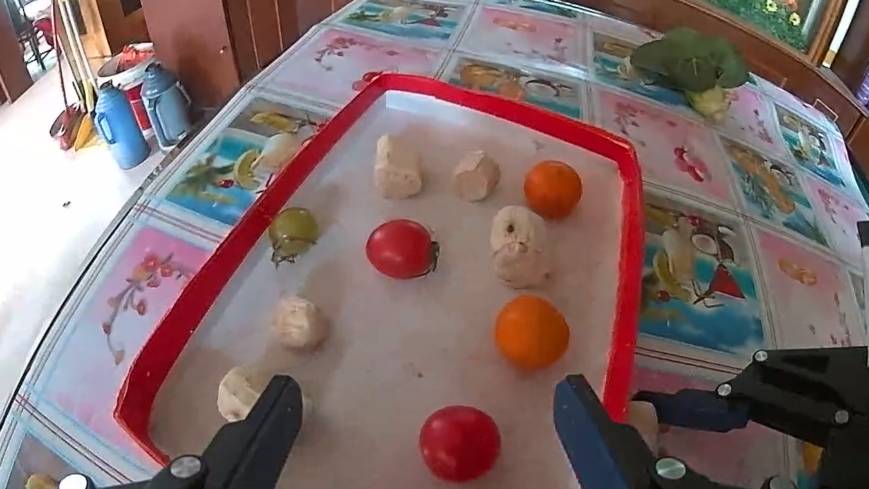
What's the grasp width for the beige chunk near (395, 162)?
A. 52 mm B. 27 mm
B
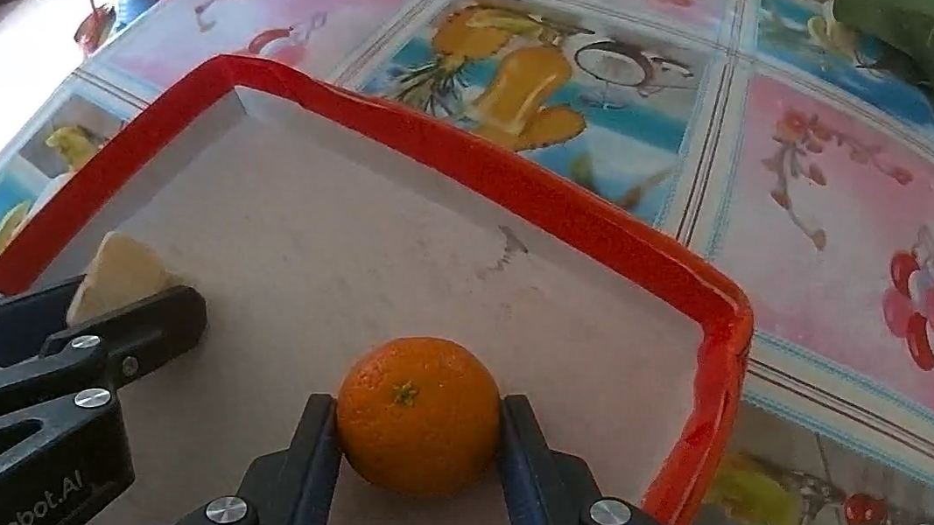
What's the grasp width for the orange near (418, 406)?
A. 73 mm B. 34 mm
B
